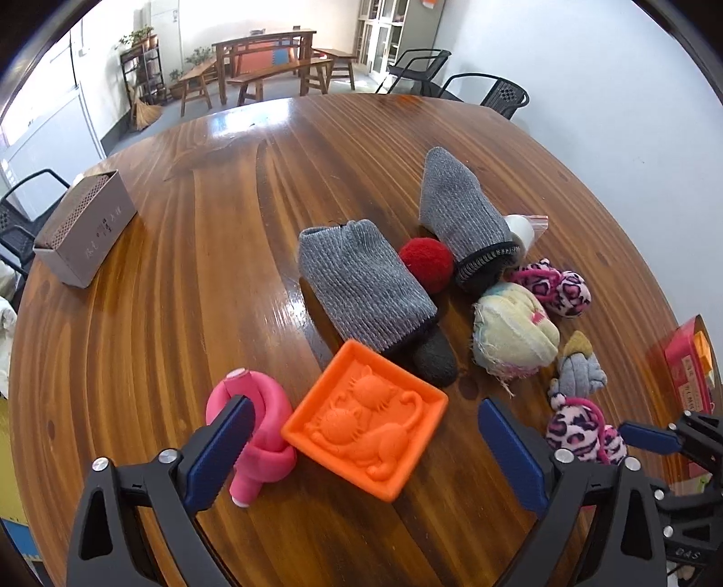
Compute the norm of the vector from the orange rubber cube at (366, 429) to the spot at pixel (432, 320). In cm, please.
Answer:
6.6
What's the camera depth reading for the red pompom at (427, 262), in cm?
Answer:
16.9
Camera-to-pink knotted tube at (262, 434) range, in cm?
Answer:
11.7
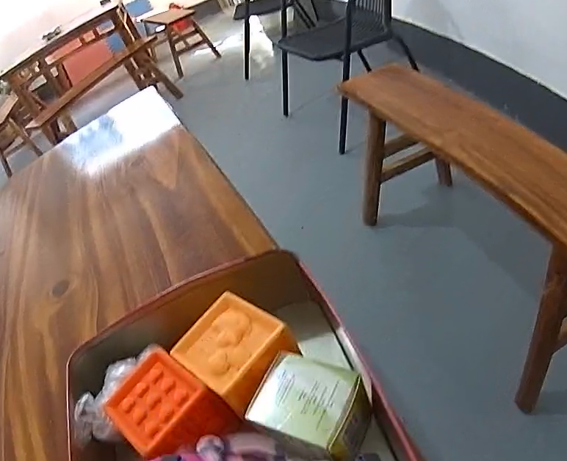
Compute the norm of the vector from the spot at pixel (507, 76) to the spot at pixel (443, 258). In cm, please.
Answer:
88.3
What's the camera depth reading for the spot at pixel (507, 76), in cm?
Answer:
158.4
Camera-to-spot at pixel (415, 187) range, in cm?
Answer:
154.7
